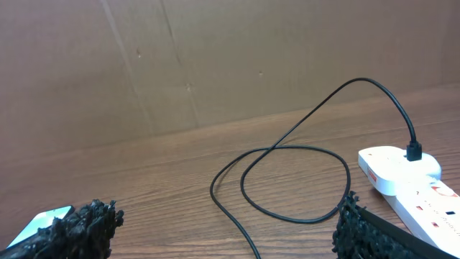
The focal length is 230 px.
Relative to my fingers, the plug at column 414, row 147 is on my right.
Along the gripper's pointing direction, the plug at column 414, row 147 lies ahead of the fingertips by 16.4 centimetres.
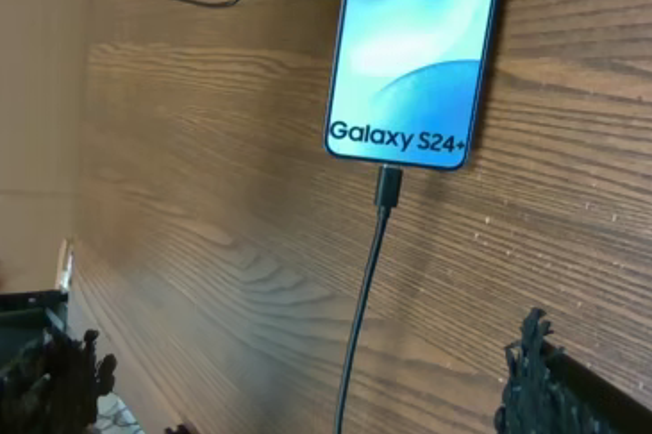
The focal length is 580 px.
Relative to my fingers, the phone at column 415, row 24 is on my right.
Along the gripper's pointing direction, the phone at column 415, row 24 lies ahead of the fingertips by 22.8 centimetres.
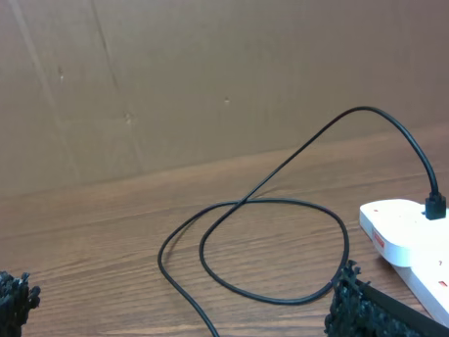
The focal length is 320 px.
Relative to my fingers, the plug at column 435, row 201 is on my right.
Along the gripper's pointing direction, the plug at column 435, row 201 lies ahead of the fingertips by 16.3 centimetres.
